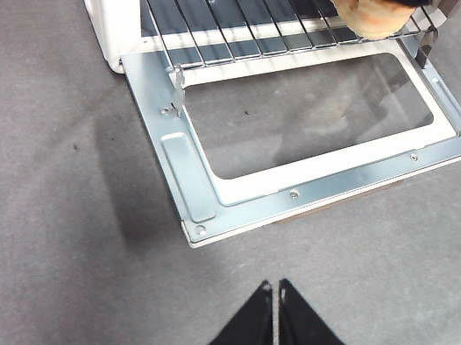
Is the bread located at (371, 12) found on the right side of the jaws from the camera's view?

Yes

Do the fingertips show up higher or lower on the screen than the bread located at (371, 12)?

Lower

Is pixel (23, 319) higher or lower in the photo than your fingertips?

Lower

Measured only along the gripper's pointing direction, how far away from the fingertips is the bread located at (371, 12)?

About 21.1 centimeters

